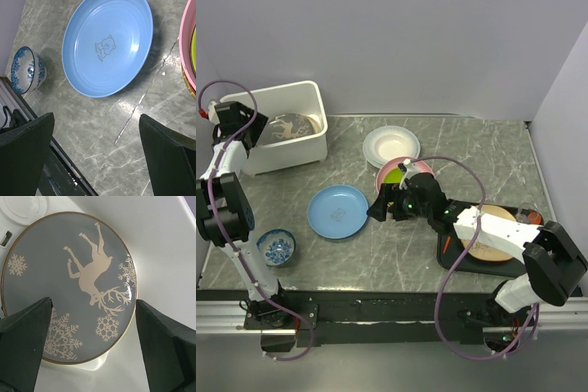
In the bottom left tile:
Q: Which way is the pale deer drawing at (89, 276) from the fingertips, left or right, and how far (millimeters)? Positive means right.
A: -13
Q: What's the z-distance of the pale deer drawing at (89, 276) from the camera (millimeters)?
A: 287
